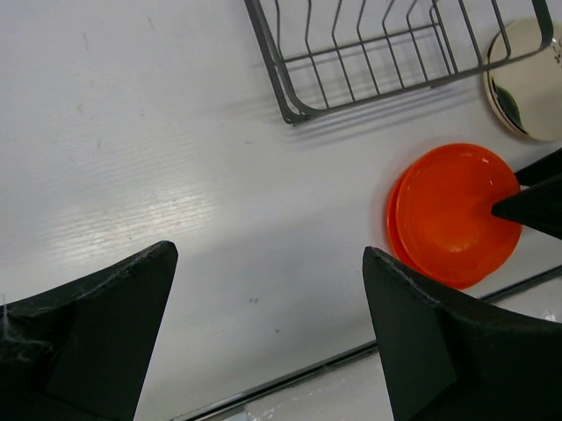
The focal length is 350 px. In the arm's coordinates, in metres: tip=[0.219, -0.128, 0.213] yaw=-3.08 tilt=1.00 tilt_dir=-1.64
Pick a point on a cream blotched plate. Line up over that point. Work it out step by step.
Cream blotched plate: at (525, 87)
Where the gripper would land: (233, 250)
Offset right in the picture: about 0.351 m
Offset up in the picture: about 0.204 m
Picture right, in the arm's axes = (cos(yaw), sin(yaw)) = (cos(-3.08), sin(-3.08)) = (-0.998, -0.062)
Picture up, in the arm's axes = (-sin(yaw), cos(yaw)) = (0.062, -0.998)
Move = offset right * picture right + offset up * picture up = 0.351 * (-0.998, -0.062) + 0.204 * (0.062, -0.998) = (-0.338, -0.225) m
Target = tip + move = (0.219, -0.128) + (-0.338, -0.225) = (-0.119, -0.353) m
Length of the move = sqrt((-0.338)^2 + (-0.225)^2) = 0.406 m
Lined up to begin with (within 0.02 m)? 0.406 >= 0.02, so no
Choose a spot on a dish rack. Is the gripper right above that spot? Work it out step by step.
Dish rack: at (336, 54)
Where the gripper would land: (233, 250)
Offset right in the picture: about 0.105 m
Offset up in the picture: about 0.214 m
Picture right, in the arm's axes = (cos(yaw), sin(yaw)) = (cos(-3.08), sin(-3.08)) = (-0.998, -0.062)
Picture up, in the arm's axes = (-sin(yaw), cos(yaw)) = (0.062, -0.998)
Move = offset right * picture right + offset up * picture up = 0.105 * (-0.998, -0.062) + 0.214 * (0.062, -0.998) = (-0.092, -0.220) m
Target = tip + move = (0.219, -0.128) + (-0.092, -0.220) = (0.127, -0.348) m
Length of the move = sqrt((-0.092)^2 + (-0.220)^2) = 0.238 m
Lined up (within 0.02 m)? 0.238 >= 0.02, so no
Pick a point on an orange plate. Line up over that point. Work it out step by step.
Orange plate: at (451, 234)
Where the gripper would land: (233, 250)
Offset right in the picture: about 0.244 m
Offset up in the picture: about 0.020 m
Picture right, in the arm's axes = (cos(yaw), sin(yaw)) = (cos(-3.08), sin(-3.08)) = (-0.998, -0.062)
Picture up, in the arm's axes = (-sin(yaw), cos(yaw)) = (0.062, -0.998)
Move = offset right * picture right + offset up * picture up = 0.244 * (-0.998, -0.062) + 0.020 * (0.062, -0.998) = (-0.242, -0.035) m
Target = tip + move = (0.219, -0.128) + (-0.242, -0.035) = (-0.023, -0.163) m
Length of the move = sqrt((-0.242)^2 + (-0.035)^2) = 0.245 m
Lined up to begin with (within 0.02 m)? 0.245 >= 0.02, so no
